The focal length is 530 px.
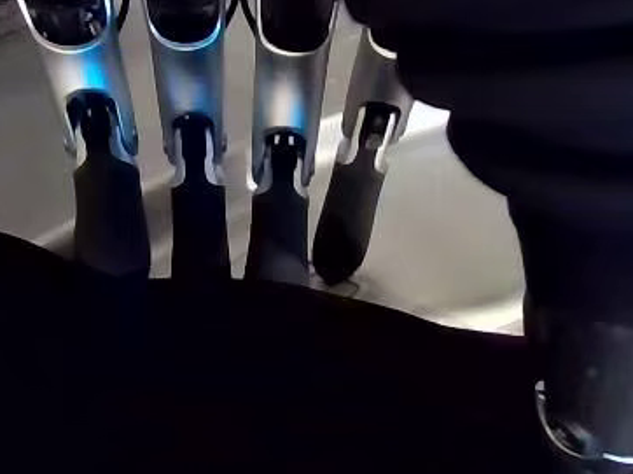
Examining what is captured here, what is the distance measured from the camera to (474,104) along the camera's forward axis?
7.3 centimetres

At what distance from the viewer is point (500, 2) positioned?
0.194 feet

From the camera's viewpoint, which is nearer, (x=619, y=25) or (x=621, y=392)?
(x=619, y=25)

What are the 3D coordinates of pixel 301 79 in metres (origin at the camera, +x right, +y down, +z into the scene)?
(-0.004, -0.041, 0.137)

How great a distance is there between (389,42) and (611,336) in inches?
2.31

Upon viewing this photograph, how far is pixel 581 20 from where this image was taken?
5.9cm

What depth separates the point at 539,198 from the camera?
0.250 feet

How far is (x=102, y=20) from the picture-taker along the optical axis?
12.3 cm

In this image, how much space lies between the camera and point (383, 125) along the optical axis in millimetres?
153

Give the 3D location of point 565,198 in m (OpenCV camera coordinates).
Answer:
(0.034, -0.005, 0.074)

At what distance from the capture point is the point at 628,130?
0.065m

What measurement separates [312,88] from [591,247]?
8.6 cm

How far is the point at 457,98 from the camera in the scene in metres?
0.074

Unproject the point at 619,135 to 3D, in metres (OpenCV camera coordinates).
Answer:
(0.037, -0.013, 0.066)

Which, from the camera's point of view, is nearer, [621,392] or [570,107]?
[570,107]

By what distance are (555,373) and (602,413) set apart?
0.011 metres

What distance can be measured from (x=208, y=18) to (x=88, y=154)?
4.7cm

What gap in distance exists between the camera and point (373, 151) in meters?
0.155

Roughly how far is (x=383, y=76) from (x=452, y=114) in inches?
2.67

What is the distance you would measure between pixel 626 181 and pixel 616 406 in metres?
0.048
